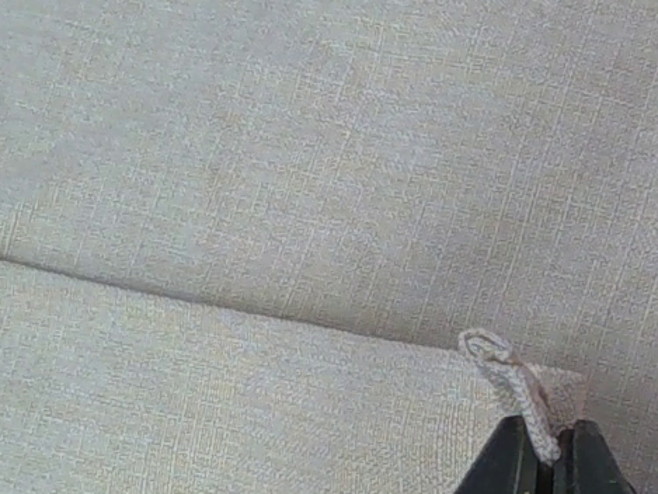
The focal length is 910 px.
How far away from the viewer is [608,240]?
0.20 metres

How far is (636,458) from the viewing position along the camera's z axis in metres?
0.19

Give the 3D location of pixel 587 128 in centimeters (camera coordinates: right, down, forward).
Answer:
(6.2, -2.9, 21.4)

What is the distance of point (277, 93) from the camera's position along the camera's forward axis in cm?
24.5

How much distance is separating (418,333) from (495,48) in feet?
0.24

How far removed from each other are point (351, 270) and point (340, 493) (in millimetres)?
53

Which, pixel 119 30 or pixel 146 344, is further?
pixel 119 30

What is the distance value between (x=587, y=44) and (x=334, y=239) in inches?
3.09

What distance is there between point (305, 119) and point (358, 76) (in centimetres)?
1.7

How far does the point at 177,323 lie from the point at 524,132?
0.318ft

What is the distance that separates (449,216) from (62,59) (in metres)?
0.12

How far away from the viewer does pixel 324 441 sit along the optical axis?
0.21 m

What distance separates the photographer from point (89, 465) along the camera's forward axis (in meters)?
0.23

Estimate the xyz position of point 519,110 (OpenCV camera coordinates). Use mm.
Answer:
(47, -34, 221)

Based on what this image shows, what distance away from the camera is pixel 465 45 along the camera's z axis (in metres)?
0.23

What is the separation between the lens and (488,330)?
0.684 feet

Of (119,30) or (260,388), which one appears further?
(119,30)

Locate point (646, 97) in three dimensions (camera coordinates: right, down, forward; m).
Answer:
(0.076, -0.037, 0.212)

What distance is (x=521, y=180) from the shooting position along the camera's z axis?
0.709 ft

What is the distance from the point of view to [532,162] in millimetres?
216
